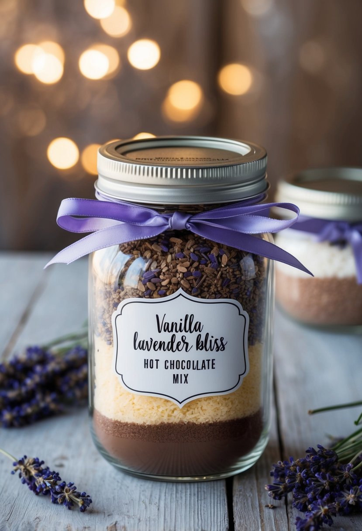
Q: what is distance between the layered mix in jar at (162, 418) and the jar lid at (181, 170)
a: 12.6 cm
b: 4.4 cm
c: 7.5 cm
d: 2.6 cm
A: a
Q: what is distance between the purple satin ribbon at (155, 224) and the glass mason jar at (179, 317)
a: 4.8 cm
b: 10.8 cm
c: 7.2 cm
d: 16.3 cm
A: a
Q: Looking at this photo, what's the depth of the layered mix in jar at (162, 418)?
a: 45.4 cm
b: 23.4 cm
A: a
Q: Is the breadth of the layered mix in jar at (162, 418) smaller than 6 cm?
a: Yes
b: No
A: b
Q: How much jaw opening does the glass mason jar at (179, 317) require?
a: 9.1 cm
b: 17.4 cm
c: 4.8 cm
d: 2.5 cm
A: a
